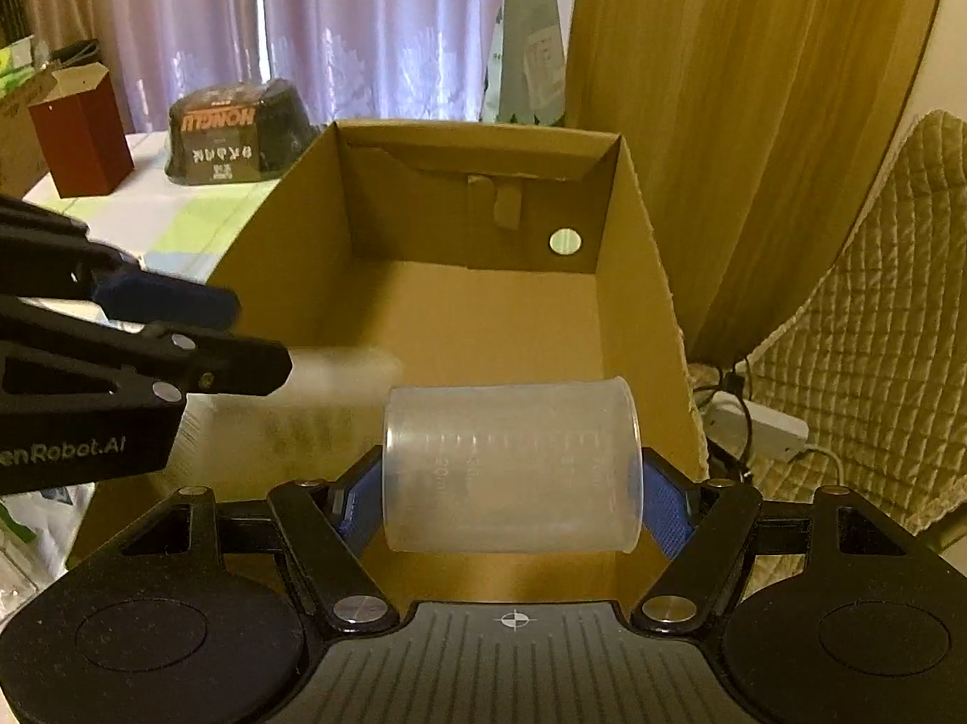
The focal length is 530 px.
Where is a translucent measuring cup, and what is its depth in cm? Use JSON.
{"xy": [513, 464], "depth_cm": 13.0}
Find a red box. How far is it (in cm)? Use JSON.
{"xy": [83, 144], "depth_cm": 44.4}
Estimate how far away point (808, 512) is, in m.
0.081
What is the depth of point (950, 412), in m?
0.406
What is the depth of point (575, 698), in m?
0.042
